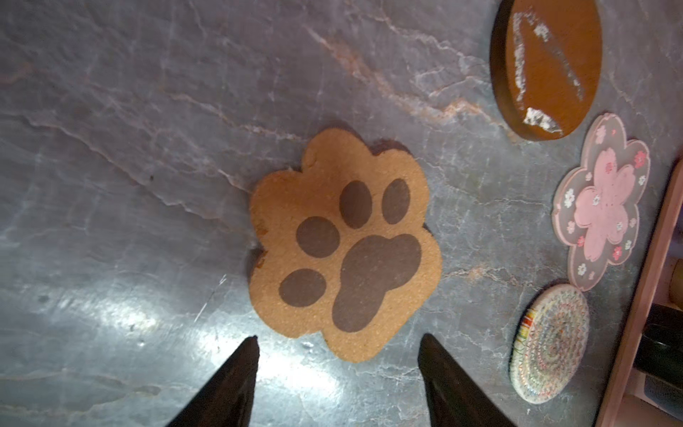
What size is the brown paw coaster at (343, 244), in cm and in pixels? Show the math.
Physical size: about 10.1 cm
Opposite edges: (311, 333), (374, 155)
Size in the image = sqrt((374 - 311)^2 + (333 - 155)^2) = 189 px
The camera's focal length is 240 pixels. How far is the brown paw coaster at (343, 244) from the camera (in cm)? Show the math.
Distance from the camera = focal length * physical size / size in the image = 240 * 10.1 / 189 = 12.8 cm
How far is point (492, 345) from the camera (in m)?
0.200
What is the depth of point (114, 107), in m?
0.097
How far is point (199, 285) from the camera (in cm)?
11.5
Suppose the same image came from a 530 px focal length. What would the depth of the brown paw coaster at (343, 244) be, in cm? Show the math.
Distance from the camera = focal length * physical size / size in the image = 530 * 10.1 / 189 = 28.3 cm
